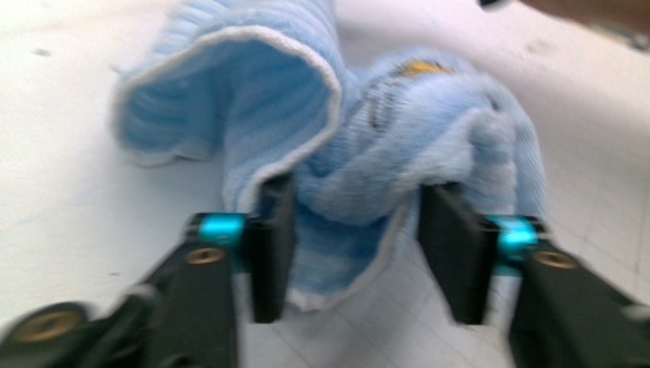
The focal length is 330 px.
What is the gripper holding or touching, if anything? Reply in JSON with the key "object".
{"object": "light blue cloth"}
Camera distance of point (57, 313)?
2 inches
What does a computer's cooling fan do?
It moves air to carry heat away from the computer's components.
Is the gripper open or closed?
The gripper is open.
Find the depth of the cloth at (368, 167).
4 inches
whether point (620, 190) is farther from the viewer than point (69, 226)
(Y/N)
Y
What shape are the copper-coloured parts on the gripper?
They are round.
